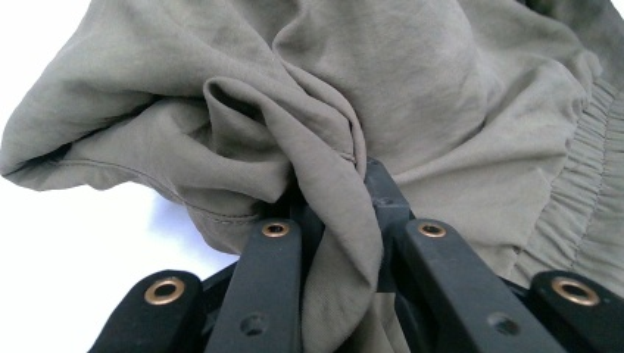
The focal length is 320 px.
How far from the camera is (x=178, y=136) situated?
8.2 cm

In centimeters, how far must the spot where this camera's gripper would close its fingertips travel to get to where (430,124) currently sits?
5.1

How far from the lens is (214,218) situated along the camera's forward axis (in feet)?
0.287

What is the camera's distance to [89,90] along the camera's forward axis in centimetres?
8.2

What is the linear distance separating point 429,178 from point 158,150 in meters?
0.114

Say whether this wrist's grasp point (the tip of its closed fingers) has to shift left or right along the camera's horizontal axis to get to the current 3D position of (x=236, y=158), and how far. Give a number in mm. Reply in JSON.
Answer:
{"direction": "left", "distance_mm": 30}

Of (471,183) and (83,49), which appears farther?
(471,183)

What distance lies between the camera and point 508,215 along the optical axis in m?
0.163

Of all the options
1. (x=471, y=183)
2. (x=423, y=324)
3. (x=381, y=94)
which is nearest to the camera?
(x=423, y=324)

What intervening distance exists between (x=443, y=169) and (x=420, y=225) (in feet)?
0.255

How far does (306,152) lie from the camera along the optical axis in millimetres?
78

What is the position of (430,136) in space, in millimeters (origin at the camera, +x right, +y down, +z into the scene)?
(50, -17, 135)

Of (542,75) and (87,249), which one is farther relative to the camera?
(542,75)

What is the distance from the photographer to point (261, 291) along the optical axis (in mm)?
56

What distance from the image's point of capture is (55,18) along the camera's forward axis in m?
0.193

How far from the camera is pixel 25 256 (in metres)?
0.135

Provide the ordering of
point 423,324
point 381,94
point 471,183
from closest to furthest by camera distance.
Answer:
point 423,324
point 381,94
point 471,183

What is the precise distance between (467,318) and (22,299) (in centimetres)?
16.3

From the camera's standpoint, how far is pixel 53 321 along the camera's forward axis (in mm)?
126

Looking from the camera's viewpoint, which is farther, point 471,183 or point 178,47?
point 471,183

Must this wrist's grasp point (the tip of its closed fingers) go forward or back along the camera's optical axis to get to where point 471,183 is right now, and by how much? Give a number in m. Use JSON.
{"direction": "forward", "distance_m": 0.044}

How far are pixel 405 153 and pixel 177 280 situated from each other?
0.103m

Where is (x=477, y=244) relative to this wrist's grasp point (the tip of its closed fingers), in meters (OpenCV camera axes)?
(0.074, 0.027, 0.047)

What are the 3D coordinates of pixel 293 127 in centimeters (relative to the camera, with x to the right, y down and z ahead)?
(-0.5, -1.2, 7.9)

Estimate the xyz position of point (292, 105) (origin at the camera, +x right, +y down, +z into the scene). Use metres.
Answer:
(-0.005, -0.019, 0.085)

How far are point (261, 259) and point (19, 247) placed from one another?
0.446 ft
